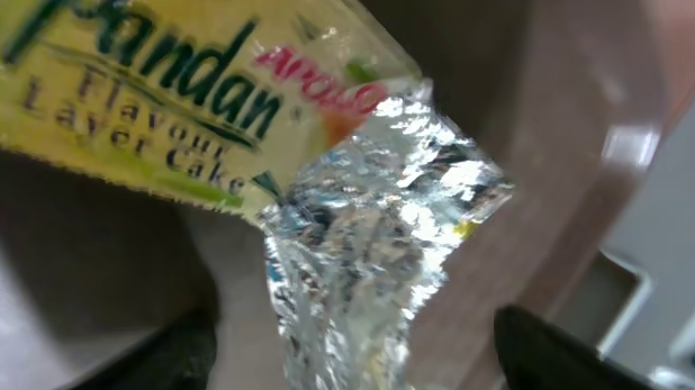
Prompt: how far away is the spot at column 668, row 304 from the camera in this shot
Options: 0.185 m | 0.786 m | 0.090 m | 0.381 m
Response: 0.185 m

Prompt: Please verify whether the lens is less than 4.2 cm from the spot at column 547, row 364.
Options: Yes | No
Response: No

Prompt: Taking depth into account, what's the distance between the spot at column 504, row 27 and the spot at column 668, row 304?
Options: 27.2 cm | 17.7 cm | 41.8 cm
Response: 17.7 cm

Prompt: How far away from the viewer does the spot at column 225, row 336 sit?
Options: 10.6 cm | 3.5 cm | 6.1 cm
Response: 10.6 cm

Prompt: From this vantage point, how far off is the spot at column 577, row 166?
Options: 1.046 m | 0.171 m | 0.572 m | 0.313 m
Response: 0.171 m

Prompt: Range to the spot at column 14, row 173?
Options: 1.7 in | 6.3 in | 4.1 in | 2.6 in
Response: 2.6 in

